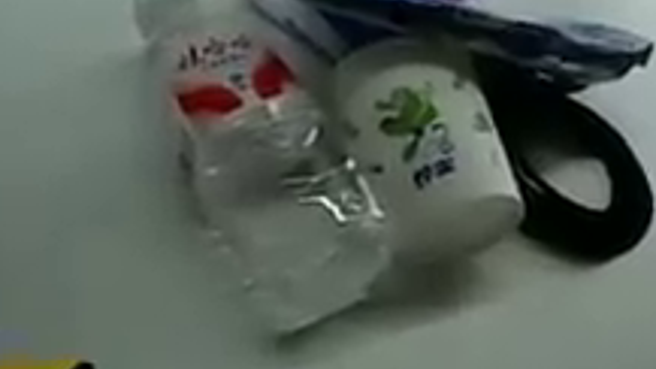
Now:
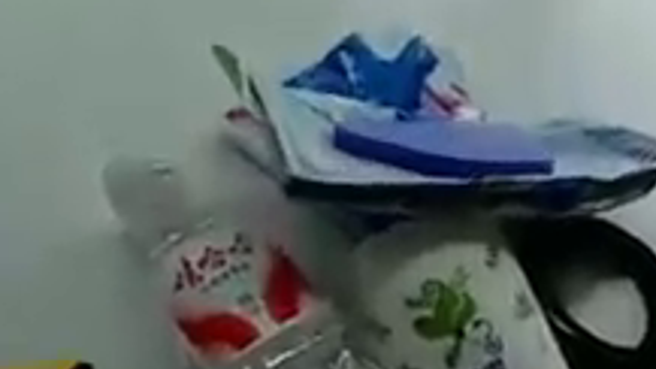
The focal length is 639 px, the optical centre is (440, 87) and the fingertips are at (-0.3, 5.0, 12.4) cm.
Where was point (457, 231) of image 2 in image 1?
[431, 55]
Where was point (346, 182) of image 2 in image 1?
out of view
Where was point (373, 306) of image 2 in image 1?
[347, 111]
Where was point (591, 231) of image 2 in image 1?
[566, 108]
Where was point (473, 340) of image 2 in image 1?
[429, 139]
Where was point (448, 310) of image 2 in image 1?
[412, 113]
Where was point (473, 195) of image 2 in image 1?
[447, 21]
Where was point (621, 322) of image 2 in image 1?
[586, 190]
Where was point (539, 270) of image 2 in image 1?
[511, 129]
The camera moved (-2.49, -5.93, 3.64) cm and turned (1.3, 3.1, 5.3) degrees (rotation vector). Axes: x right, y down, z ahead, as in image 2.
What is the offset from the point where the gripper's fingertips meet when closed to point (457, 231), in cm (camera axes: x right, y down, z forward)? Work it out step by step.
Match in image 1: (431, 55)
Lens distortion: small
Without the rotation = (431, 55) rotated by (-1.3, -3.1, -5.3) degrees = (394, 72)
Parallax in y = 72 - 231 = -159 px
Pixels from centre = 72 - 87 = -15 px
Depth = (focal length · move down - pixels from centre · move ahead) / parallax = (639 · (-5.93) - (-15) · 3.64) / (-159) = (-3789.27 - (-54.6)) / (-159) = -3734.67 / (-159) = 23.5 cm
Right of the camera = (x - centre x) · depth / focal length = (457 - 440) · 23.5 / 639 = 0.6 cm
Down from the camera = (y - centre y) · depth / focal length = (231 - 87) · 23.5 / 639 = 5.3 cm
From the fingertips = (right, down, depth) - fingertips = (0.6, 5.3, 23.5) - (-0.3, 5.0, 12.4) = (0.9, 0.3, 11.1) cm
Would closing now pinch that exact spot? no
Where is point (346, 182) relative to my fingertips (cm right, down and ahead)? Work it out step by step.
Match in image 1: out of view, so can't triangulate
Depth ≈ 20.0 cm
Right of the camera = (x - centre x) · depth / focal length = (346 - 440) · 20.0 / 639 = -2.9 cm
Down from the camera = (y - centre y) · depth / focal length = (182 - 87) · 20.0 / 639 = 3.0 cm
From the fingertips = (right, down, depth) - fingertips = (-2.9, 3.0, 20.0) - (-0.3, 5.0, 12.4) = (-2.6, -2.0, 7.6) cm
Would closing now pinch that exact spot? no
